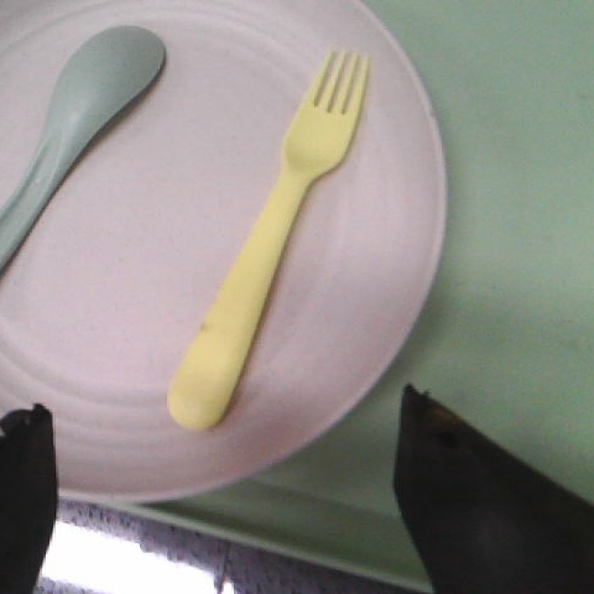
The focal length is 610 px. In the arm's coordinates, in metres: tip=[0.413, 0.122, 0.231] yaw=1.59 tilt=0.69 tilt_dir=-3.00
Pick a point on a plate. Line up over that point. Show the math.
Plate: at (83, 331)
Spot straight below the gripper: (253, 464)
Gap right in the image: about -0.066 m
Gap up in the image: about 0.052 m
Image right, in the arm's axes = (cos(yaw), sin(yaw)) = (cos(1.59), sin(1.59)) = (-0.019, 1.000)
Image up, in the arm's axes = (-sin(yaw), cos(yaw)) = (-1.000, -0.019)
Move = gap right * image right + gap up * image up = -0.066 * (-0.019, 1.000) + 0.052 * (-1.000, -0.019) = (-0.051, -0.067) m
Target = tip + move = (0.413, 0.122) + (-0.051, -0.067) = (0.362, 0.055) m
Distance to move = sqrt((-0.051)^2 + (-0.067)^2) = 0.084 m
Lined up already (within 0.02 m)? 0.084 >= 0.02, so no
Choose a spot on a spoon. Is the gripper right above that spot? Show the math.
Spoon: at (116, 64)
Spot straight below the gripper: (253, 464)
Gap right in the image: about -0.050 m
Gap up in the image: about 0.161 m
Image right, in the arm's axes = (cos(yaw), sin(yaw)) = (cos(1.59), sin(1.59)) = (-0.019, 1.000)
Image up, in the arm's axes = (-sin(yaw), cos(yaw)) = (-1.000, -0.019)
Move = gap right * image right + gap up * image up = -0.050 * (-0.019, 1.000) + 0.161 * (-1.000, -0.019) = (-0.160, -0.053) m
Target = tip + move = (0.413, 0.122) + (-0.160, -0.053) = (0.253, 0.069) m
Distance to move = sqrt((-0.160)^2 + (-0.053)^2) = 0.169 m
Lined up (within 0.02 m)? 0.169 >= 0.02, so no
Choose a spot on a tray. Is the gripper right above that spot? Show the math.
Tray: at (509, 345)
Spot straight below the gripper: (253, 464)
Gap right in the image: about 0.093 m
Gap up in the image: about 0.040 m
Image right, in the arm's axes = (cos(yaw), sin(yaw)) = (cos(1.59), sin(1.59)) = (-0.019, 1.000)
Image up, in the arm's axes = (-sin(yaw), cos(yaw)) = (-1.000, -0.019)
Move = gap right * image right + gap up * image up = 0.093 * (-0.019, 1.000) + 0.040 * (-1.000, -0.019) = (-0.042, 0.092) m
Target = tip + move = (0.413, 0.122) + (-0.042, 0.092) = (0.371, 0.214) m
Distance to move = sqrt((-0.042)^2 + 0.092^2) = 0.101 m
Lined up (within 0.02 m)? 0.101 >= 0.02, so no
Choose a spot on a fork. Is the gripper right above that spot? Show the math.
Fork: at (319, 135)
Spot straight below the gripper: (253, 464)
Gap right in the image: about 0.031 m
Gap up in the image: about 0.128 m
Image right, in the arm's axes = (cos(yaw), sin(yaw)) = (cos(1.59), sin(1.59)) = (-0.019, 1.000)
Image up, in the arm's axes = (-sin(yaw), cos(yaw)) = (-1.000, -0.019)
Move = gap right * image right + gap up * image up = 0.031 * (-0.019, 1.000) + 0.128 * (-1.000, -0.019) = (-0.129, 0.029) m
Target = tip + move = (0.413, 0.122) + (-0.129, 0.029) = (0.284, 0.151) m
Distance to move = sqrt((-0.129)^2 + 0.029^2) = 0.132 m
Lined up (within 0.02 m)? 0.132 >= 0.02, so no
